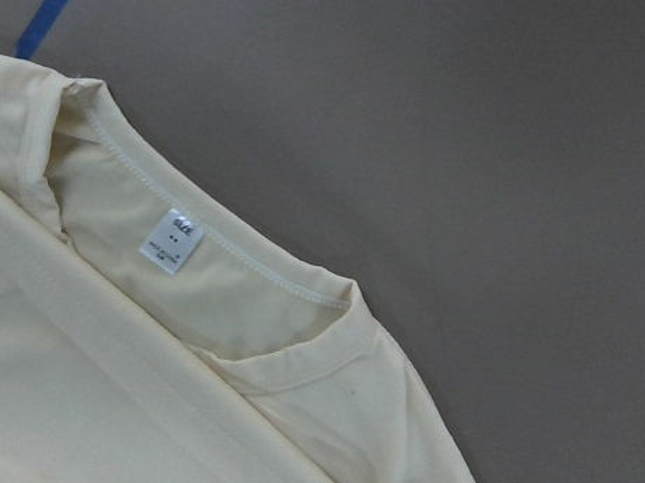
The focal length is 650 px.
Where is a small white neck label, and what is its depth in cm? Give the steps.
Position in the image: (174, 238)
Edge pixels: (156, 262), (189, 219)
Size in pixels = √((189 - 156)² + (262 - 219)²) = 54 px
Actual size ≈ 2.6 cm
Depth = focal length · actual size / size in pixels = 650 · 2.6 / 54 = 31.3 cm
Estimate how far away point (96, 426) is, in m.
0.32
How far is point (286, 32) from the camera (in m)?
0.30
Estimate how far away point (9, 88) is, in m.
0.30
